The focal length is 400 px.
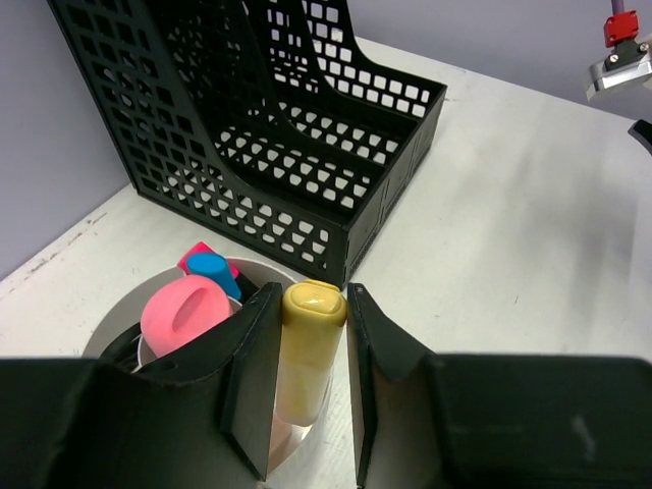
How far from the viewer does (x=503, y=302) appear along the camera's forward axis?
372 millimetres

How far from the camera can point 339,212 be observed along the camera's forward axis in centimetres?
42.4

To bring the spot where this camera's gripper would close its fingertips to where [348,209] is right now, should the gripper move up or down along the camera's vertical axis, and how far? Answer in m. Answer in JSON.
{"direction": "up", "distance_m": 0.058}

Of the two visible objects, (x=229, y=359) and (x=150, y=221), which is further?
(x=150, y=221)

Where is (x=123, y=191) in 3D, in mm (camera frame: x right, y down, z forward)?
(-228, -65, 440)

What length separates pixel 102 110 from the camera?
353 millimetres

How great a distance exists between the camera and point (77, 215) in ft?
1.34

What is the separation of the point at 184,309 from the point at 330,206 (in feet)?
0.87

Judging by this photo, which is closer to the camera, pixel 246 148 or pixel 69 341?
pixel 69 341

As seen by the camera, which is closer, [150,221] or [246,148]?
[150,221]

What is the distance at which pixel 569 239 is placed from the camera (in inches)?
16.68

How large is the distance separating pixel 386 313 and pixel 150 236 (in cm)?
24.8

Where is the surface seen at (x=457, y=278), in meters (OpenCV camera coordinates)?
(0.126, 0.028, 0.387)

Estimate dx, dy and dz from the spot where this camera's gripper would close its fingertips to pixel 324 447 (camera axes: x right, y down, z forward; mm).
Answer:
(3, 129, 140)

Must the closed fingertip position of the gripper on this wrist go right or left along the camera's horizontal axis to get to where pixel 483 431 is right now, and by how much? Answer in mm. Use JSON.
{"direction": "right", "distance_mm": 18}

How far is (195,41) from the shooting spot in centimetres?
38.9

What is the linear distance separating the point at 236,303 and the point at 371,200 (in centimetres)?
15.3

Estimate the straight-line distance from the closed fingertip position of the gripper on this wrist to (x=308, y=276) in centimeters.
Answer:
23.1

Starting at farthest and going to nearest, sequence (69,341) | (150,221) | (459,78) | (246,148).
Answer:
(459,78) > (246,148) > (150,221) > (69,341)

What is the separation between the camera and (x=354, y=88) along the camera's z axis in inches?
20.72

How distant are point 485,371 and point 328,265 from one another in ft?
1.05

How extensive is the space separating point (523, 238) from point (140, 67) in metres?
0.39

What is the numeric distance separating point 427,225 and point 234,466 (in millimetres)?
380

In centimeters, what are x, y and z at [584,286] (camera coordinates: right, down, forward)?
(25.0, 3.6, 38.6)

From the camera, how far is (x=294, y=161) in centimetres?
47.6

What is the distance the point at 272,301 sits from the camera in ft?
0.41

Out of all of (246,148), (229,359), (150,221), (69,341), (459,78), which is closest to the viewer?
(229,359)
